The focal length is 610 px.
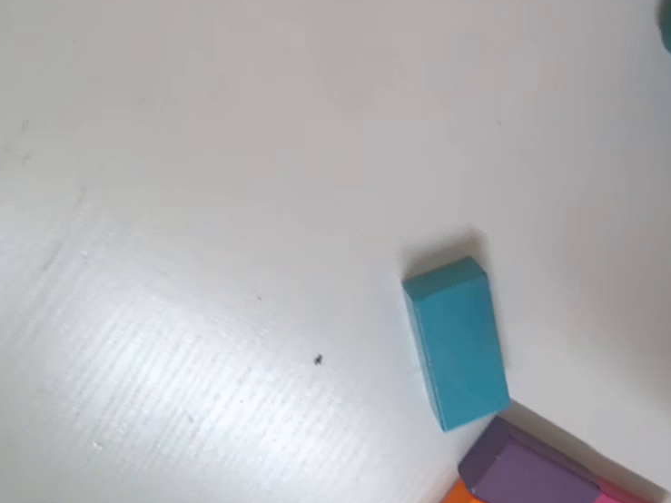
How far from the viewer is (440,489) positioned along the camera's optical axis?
273mm

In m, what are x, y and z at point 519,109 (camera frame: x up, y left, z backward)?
(0.048, -0.067, -0.212)

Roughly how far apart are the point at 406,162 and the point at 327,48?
0.046 m

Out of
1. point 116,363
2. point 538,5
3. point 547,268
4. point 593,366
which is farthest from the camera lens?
point 593,366

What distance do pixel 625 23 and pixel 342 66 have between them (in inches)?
4.10

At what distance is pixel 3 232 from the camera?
0.194 metres

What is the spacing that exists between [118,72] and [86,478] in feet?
0.460

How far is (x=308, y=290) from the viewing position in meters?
0.222

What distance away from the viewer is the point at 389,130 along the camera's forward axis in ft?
0.673

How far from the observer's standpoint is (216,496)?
0.249 meters

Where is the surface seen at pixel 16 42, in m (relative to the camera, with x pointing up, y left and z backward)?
(0.057, 0.091, -0.174)

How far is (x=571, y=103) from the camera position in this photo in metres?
0.215

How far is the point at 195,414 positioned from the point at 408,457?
91mm

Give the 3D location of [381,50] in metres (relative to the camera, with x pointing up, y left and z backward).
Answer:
(0.062, -0.016, -0.194)

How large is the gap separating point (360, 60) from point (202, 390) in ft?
0.410

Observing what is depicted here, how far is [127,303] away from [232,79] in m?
0.080

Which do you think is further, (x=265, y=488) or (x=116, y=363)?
(x=265, y=488)

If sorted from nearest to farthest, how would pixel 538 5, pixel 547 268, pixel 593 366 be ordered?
pixel 538 5
pixel 547 268
pixel 593 366

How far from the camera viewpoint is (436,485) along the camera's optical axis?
27.2cm

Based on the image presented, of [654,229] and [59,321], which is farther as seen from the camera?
[654,229]

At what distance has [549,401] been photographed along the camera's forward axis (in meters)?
0.267

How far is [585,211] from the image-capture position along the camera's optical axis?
0.233m

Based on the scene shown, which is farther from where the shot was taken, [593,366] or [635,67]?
[593,366]
